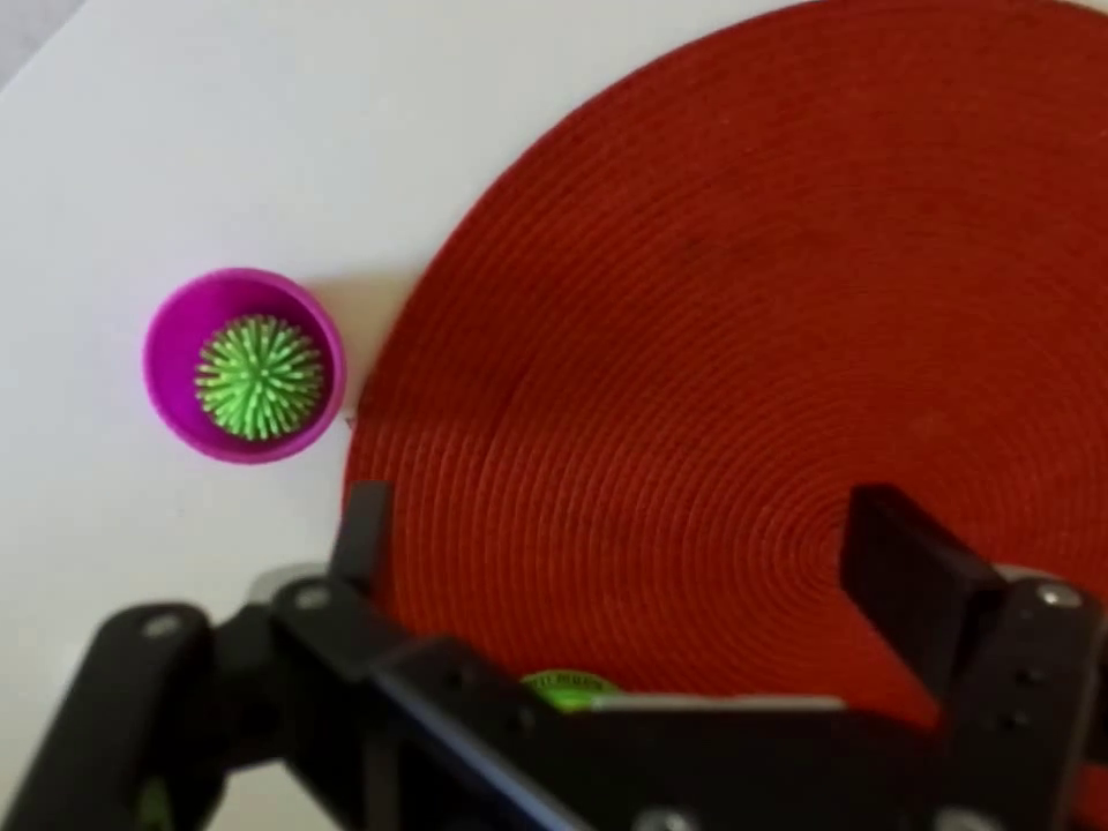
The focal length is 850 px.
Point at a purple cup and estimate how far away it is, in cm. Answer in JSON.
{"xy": [238, 292], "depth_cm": 25.9}
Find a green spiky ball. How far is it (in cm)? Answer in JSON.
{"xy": [259, 376], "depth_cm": 25.9}
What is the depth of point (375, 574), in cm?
12.9
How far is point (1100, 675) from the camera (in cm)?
10.2
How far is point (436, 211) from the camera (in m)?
0.275
